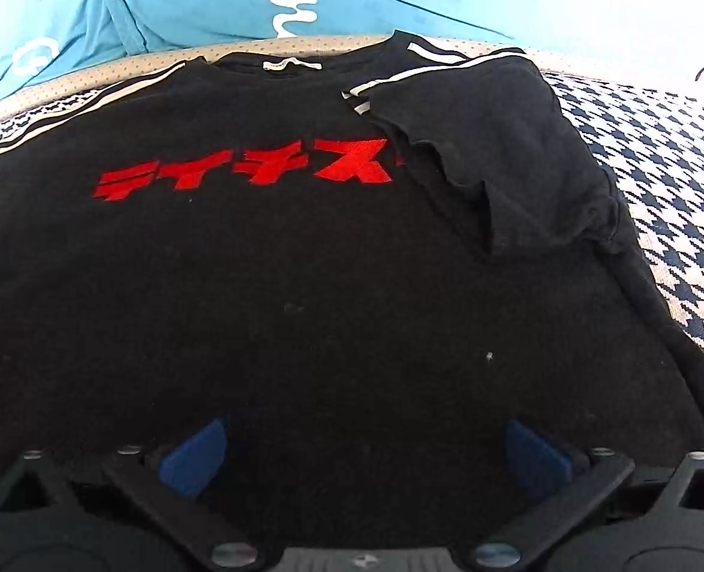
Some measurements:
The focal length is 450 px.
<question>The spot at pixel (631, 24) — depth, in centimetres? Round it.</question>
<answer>30</answer>
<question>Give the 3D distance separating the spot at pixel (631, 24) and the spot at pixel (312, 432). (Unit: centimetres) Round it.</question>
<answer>43</answer>
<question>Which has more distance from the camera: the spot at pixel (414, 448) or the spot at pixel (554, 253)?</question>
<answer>spot at pixel (554, 253)</answer>
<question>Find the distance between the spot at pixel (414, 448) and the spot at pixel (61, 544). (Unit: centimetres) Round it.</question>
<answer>11</answer>
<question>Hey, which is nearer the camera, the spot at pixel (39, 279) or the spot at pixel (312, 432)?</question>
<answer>spot at pixel (312, 432)</answer>
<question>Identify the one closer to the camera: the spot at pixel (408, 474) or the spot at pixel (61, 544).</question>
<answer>spot at pixel (61, 544)</answer>
